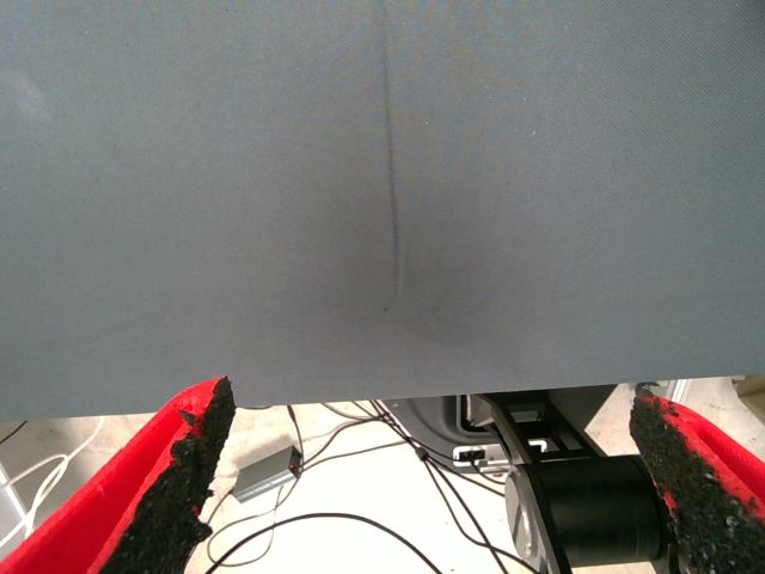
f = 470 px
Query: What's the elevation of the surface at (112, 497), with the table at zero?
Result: roughly 20.0 cm
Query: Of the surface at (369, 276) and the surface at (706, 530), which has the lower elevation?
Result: the surface at (369, 276)
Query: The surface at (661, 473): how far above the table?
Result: roughly 18.7 cm
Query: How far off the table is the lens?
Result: roughly 25.0 cm
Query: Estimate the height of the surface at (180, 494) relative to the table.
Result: roughly 19.5 cm
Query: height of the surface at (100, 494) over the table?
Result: roughly 20.0 cm
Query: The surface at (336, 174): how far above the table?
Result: roughly 0.0 cm
